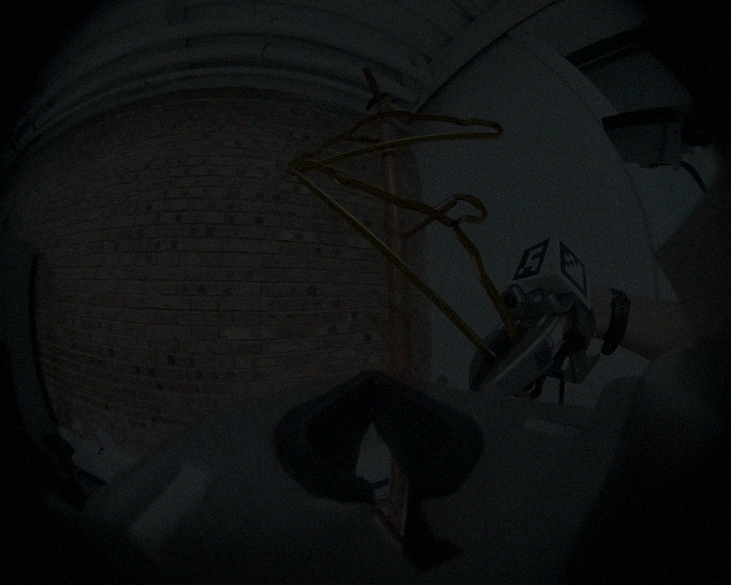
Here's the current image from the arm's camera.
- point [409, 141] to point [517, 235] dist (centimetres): 62.2
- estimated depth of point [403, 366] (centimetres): 22.1
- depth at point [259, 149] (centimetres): 58.4
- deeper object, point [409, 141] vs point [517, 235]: point [517, 235]
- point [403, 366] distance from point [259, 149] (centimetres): 99.9
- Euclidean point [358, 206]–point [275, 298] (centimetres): 56.9
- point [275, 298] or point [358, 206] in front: point [275, 298]
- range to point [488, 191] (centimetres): 62.1
